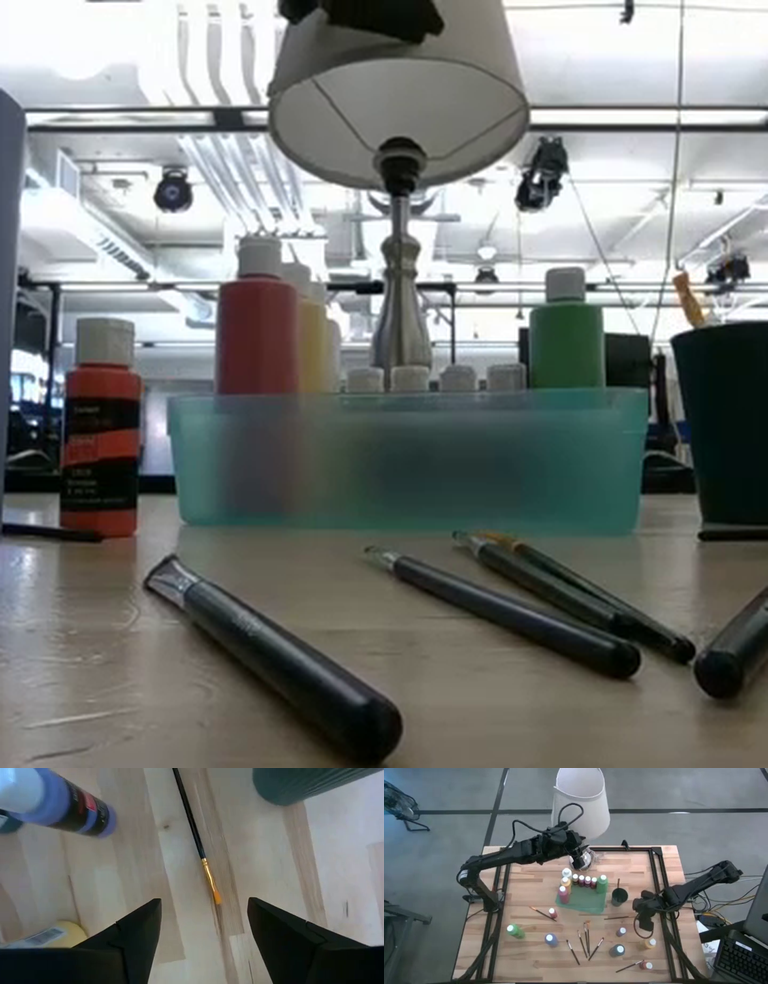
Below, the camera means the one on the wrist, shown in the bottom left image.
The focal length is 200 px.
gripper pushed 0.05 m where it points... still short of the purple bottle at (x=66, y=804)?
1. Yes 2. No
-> 2. No
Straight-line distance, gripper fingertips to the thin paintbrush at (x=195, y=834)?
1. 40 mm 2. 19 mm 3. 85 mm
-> 3. 85 mm
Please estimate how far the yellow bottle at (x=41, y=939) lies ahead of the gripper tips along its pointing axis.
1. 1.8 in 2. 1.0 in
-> 2. 1.0 in
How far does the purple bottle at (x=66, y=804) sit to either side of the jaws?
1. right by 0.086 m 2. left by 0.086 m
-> 2. left by 0.086 m
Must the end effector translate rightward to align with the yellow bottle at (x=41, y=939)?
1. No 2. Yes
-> 1. No
